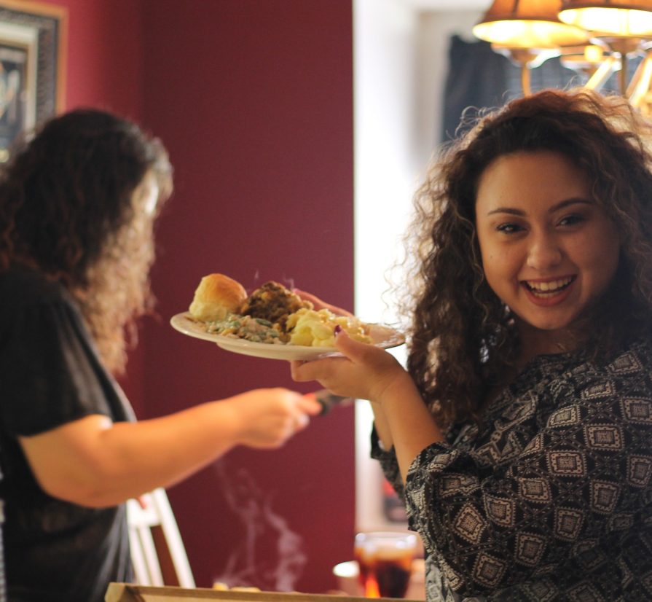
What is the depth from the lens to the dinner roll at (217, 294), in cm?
185.8
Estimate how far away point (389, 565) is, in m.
2.360
